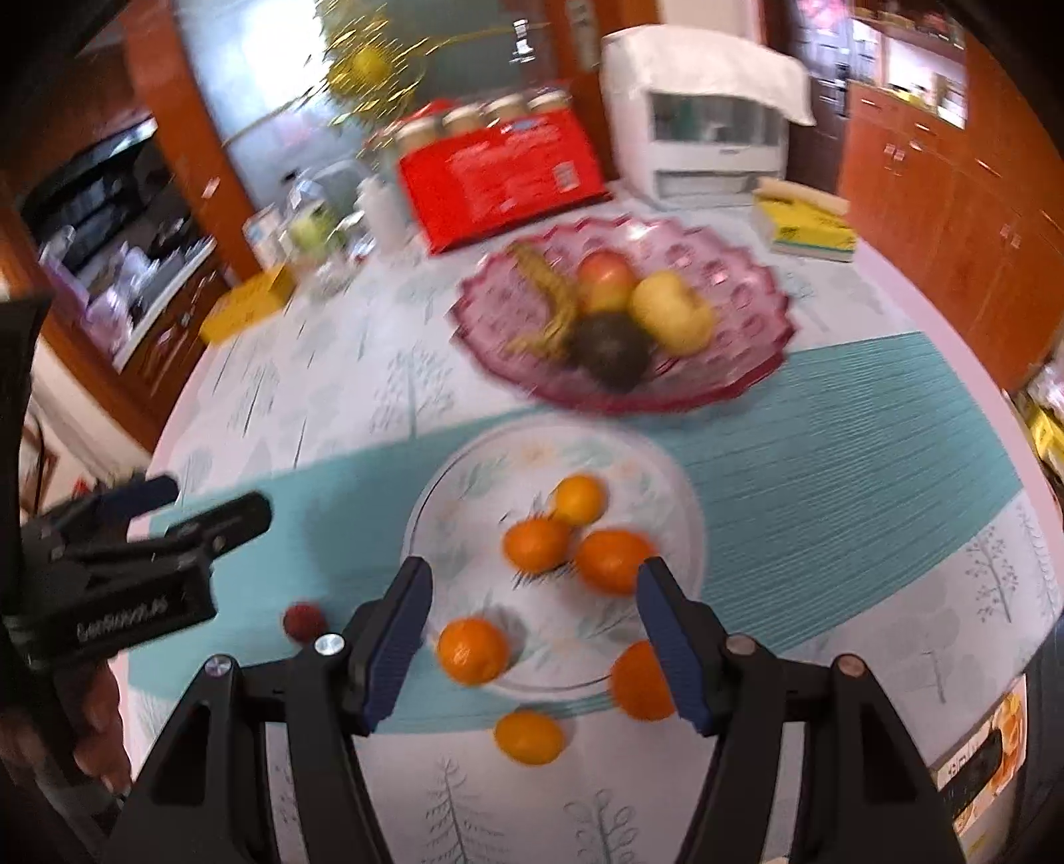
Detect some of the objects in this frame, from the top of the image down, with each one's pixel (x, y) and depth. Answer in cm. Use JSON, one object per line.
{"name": "red plastic package", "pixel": [481, 183], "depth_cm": 45.3}
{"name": "white bottle", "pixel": [380, 202], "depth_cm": 49.8}
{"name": "yellow box", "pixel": [798, 227], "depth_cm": 36.9}
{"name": "red apple", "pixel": [607, 280], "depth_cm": 32.0}
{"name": "yellow box", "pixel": [262, 296], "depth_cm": 51.4}
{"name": "pink fruit bowl", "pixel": [496, 305], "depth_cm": 33.9}
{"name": "yellow pear", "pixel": [680, 320], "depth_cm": 27.7}
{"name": "dark avocado", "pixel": [612, 348], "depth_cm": 27.9}
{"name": "orange fruit", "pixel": [579, 500], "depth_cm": 24.4}
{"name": "orange fruit", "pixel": [534, 545], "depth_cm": 22.7}
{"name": "orange fruit", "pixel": [609, 560], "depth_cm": 20.8}
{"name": "dark red fruit", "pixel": [303, 623], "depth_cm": 22.7}
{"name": "white round plate", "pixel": [566, 636], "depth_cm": 22.4}
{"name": "orange fruit", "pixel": [473, 651], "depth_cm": 19.4}
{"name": "orange fruit", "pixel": [639, 686], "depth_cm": 17.1}
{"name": "orange fruit", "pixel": [529, 738], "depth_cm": 17.2}

